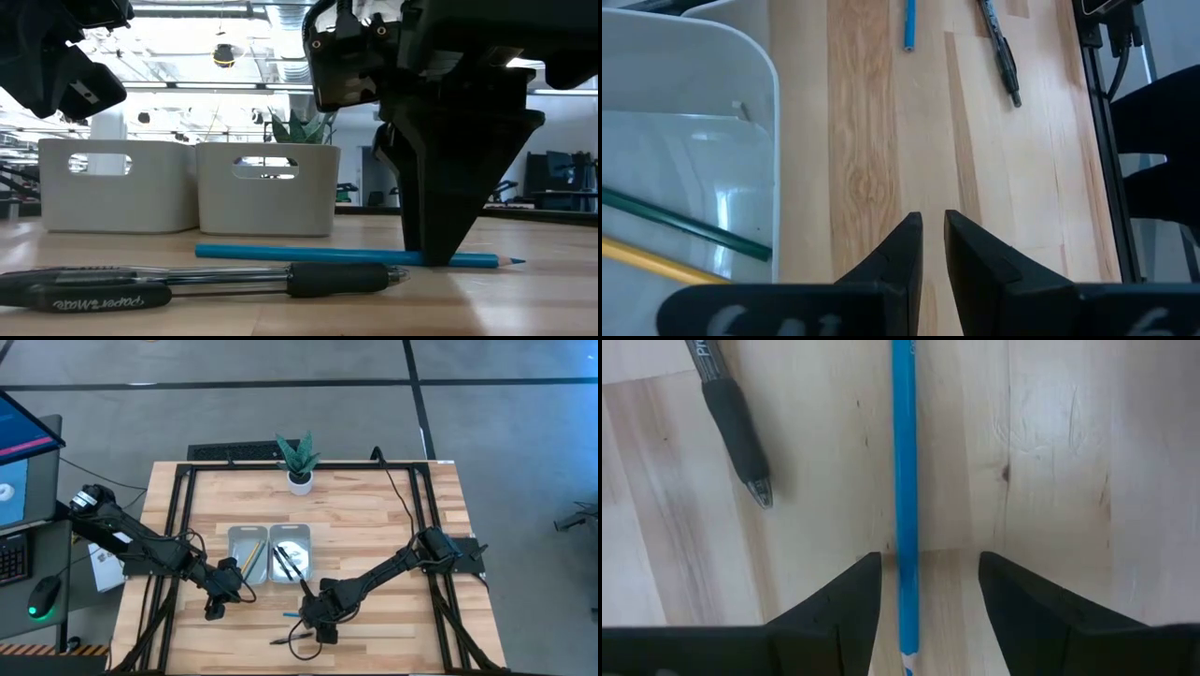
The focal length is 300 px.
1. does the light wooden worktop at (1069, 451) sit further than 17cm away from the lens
No.
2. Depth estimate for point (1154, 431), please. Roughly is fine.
Roughly 8cm.
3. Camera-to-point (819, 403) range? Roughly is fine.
Roughly 9cm.
